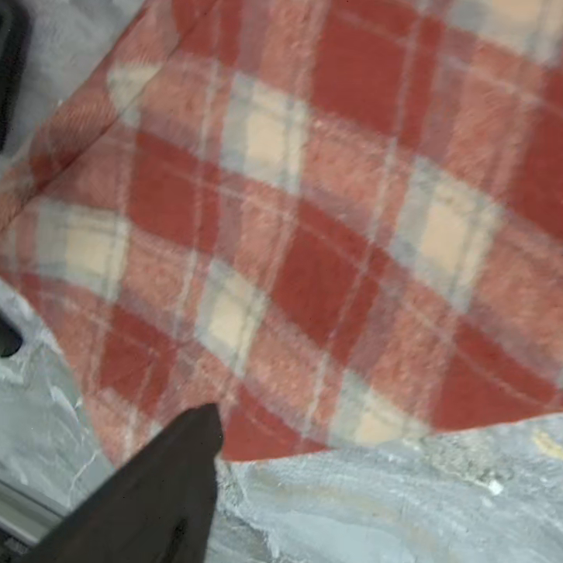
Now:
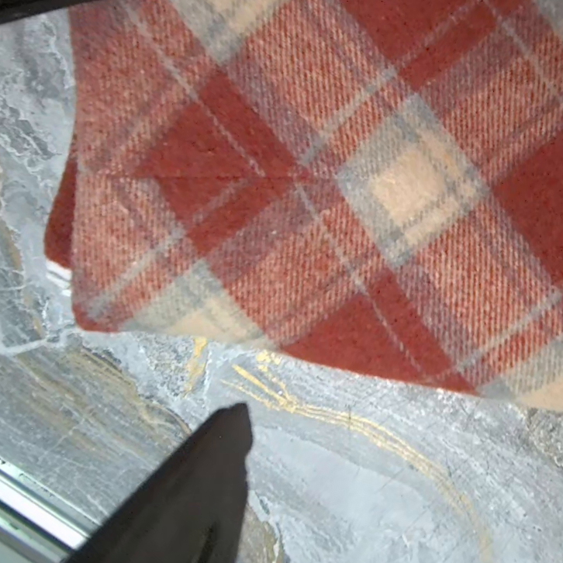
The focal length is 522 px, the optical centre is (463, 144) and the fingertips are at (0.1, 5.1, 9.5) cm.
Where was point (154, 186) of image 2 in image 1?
[111, 389]
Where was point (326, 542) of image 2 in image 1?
out of view
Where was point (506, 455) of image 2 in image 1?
[426, 484]
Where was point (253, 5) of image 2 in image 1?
[115, 260]
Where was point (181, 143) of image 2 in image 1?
[113, 358]
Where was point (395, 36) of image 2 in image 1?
[181, 233]
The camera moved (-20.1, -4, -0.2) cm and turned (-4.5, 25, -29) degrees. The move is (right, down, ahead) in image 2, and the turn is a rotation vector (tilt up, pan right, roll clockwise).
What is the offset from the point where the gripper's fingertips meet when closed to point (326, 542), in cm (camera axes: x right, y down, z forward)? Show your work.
Same point in image 1: out of view, so can't triangulate
Depth by eye ≈ 22.3 cm
Right of the camera ≈ -5.8 cm
Down from the camera ≈ 15.9 cm
From the fingertips = (right, down, depth) - fingertips = (-5.8, 15.9, 22.3) - (0.1, 5.1, 9.5) = (-5.9, 10.8, 12.8) cm
Would the fingertips close on that exact spot? no
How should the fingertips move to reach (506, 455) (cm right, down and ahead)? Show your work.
Same point in image 1: (426, 484)
Lens distortion: small
Without the rotation = (426, 484) rotated by (4.5, -25, 29) degrees = (0, 363)
Parallax in x = 0 - 506 = -506 px
Pixels from centre = 0 - 463 = -463 px
Depth = (focal length * move right - pixels from centre * move ahead) / parallax = (522 * (-20.1) - (-463) * (-0.2)) / (-506) = (-10492.2 - 92.6) / (-506) = -10584.8 / (-506) = 20.9 cm
Right of the camera ≈ 1.8 cm
Down from the camera ≈ 11.6 cm
From the fingertips = (right, down, depth) - fingertips = (1.8, 11.6, 20.9) - (0.1, 5.1, 9.5) = (1.7, 6.5, 11.4) cm
Would the fingertips close on that exact spot? no
